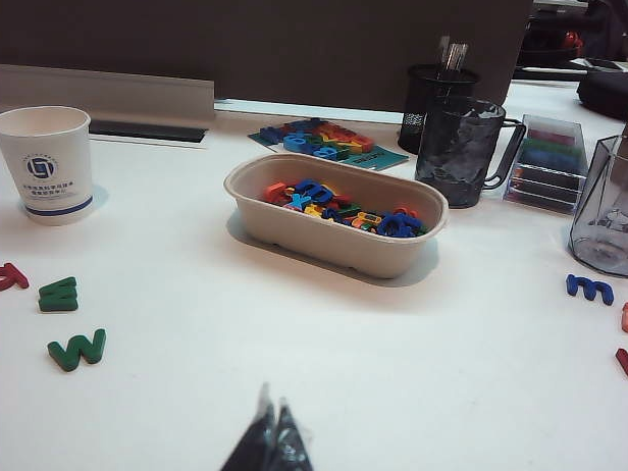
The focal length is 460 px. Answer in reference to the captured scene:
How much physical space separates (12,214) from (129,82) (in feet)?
0.969

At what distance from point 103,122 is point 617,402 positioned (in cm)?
63.3

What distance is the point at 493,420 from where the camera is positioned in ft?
0.872

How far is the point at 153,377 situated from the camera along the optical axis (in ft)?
0.903

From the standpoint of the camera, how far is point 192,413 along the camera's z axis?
10.10 inches

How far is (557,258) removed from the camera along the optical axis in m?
0.417

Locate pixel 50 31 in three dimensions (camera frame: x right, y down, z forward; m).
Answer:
(-0.361, -0.280, 0.639)

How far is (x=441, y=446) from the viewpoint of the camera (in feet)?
0.819

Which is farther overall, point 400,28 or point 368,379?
point 400,28

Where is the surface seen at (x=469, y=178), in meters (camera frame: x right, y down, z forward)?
(0.158, -0.057, 0.469)

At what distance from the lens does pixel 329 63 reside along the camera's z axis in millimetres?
654

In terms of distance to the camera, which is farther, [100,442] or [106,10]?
[106,10]

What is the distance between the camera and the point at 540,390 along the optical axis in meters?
0.286

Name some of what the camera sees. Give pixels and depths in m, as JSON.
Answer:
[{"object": "beige tray", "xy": [331, 241], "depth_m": 0.359}]

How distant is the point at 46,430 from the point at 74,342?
5.9 centimetres

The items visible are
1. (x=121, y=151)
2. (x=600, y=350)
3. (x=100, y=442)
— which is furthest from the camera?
(x=121, y=151)

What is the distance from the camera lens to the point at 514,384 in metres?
0.289

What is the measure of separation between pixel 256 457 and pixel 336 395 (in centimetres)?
20.2
